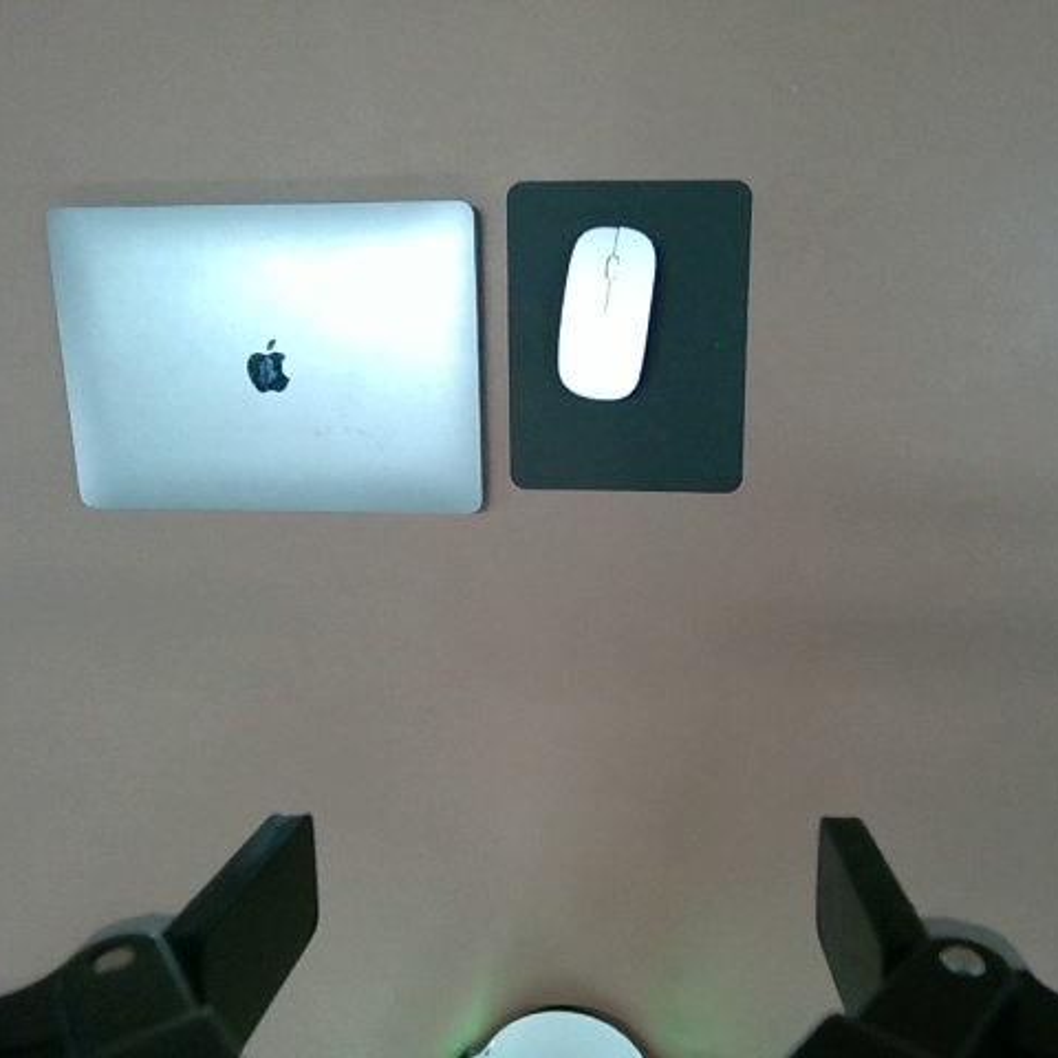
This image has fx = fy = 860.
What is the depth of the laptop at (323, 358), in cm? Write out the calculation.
Actual size: about 30.3 cm
Edge pixels: (65, 363), (477, 356)
Apparent size = sqrt((477 - 65)^2 + (363 - 356)^2) = 412 px
Depth = focal length * actual size / apparent size = 860 * 30.3 / 412 = 63.2 cm
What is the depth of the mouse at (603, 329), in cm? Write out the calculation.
Actual size: about 11.5 cm
Edge pixels: (594, 400), (617, 227)
Apparent size = sqrt((617 - 594)^2 + (400 - 227)^2) = 175 px
Depth = focal length * actual size / apparent size = 860 * 11.5 / 175 = 56.5 cm
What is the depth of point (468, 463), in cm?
60.5
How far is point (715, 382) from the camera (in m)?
0.59
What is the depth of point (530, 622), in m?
0.63
